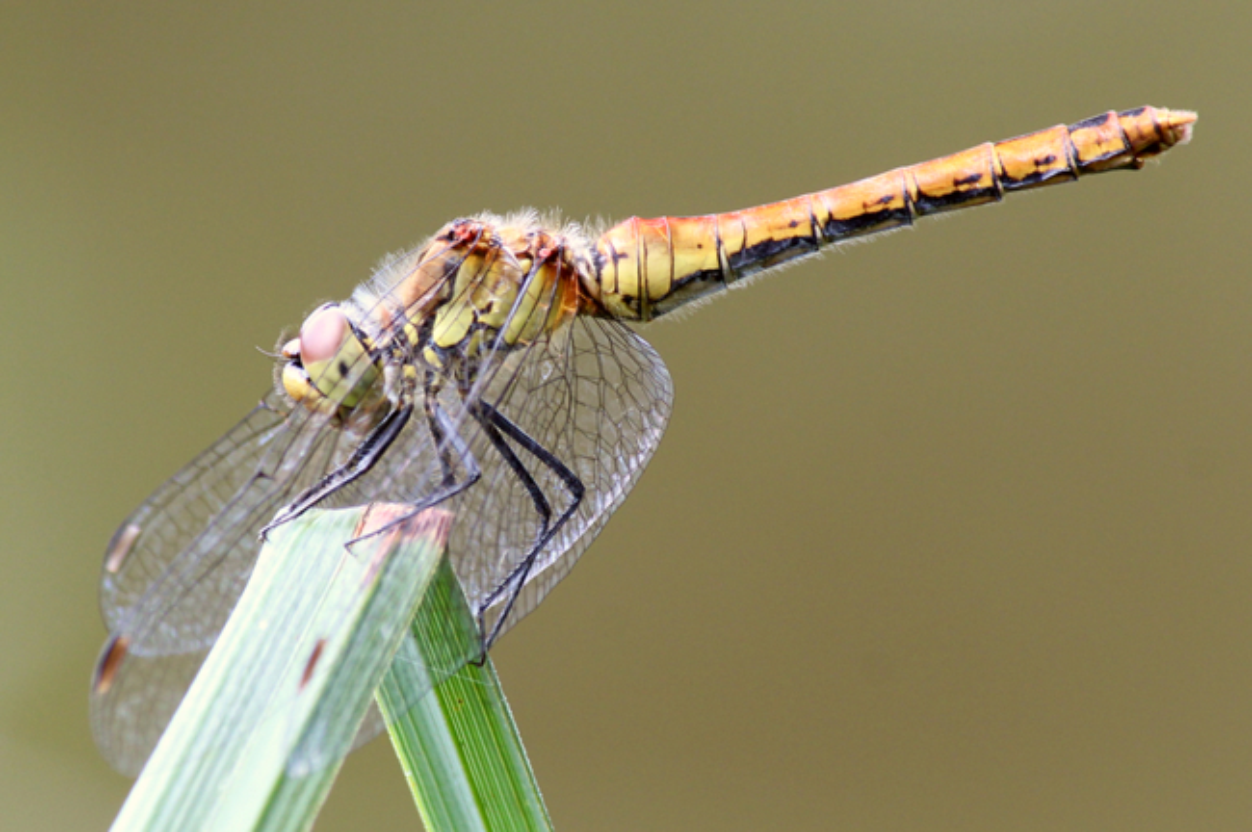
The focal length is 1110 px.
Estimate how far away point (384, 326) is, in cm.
4.2
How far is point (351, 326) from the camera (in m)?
0.042
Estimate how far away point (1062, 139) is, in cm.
4.5
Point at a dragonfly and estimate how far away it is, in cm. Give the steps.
Position in the image: (499, 399)
Edge pixels: (106, 607), (1193, 114)
Size in the image = √((1193 - 106)² + (607 - 114)²) = 1194 px
Physical size ≈ 4.6 cm
Depth = focal length · physical size / size in the image = 1110 · 4.6 / 1194 = 4.3 cm
